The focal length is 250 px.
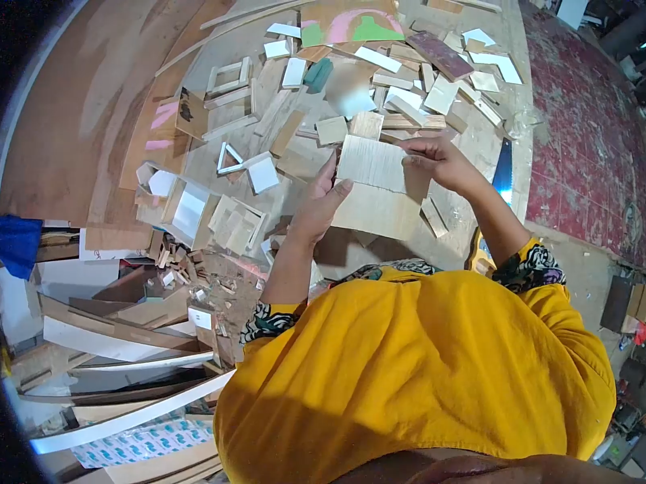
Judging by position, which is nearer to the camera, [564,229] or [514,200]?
[514,200]

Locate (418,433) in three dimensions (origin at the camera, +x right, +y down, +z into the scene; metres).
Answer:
(0.062, 0.138, 0.129)

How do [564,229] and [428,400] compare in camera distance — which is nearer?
[428,400]

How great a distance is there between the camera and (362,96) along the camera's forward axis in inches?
21.32

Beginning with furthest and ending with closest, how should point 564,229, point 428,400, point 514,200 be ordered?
1. point 564,229
2. point 514,200
3. point 428,400

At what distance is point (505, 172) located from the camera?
1.640 ft

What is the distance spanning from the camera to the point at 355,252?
22.07 inches

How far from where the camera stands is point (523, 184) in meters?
0.491

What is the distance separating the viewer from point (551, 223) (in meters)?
0.982

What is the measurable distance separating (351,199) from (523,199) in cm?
51.2

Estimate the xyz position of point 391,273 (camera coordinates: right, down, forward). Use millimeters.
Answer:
(109, 52, 388)

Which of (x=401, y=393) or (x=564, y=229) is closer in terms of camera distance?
(x=401, y=393)

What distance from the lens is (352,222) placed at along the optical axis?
0.359 metres

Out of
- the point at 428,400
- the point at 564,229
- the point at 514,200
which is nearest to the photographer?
the point at 428,400

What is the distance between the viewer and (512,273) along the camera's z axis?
28.9 centimetres

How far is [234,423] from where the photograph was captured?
0.172m

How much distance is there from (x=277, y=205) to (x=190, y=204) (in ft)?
0.855

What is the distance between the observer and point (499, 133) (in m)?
0.492

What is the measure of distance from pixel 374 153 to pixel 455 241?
33.7cm

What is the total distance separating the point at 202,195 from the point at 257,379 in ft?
1.750

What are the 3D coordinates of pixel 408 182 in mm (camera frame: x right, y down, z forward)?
(122, -88, 336)

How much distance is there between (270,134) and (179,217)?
0.334 m

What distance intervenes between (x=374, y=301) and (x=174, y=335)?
1.575 m
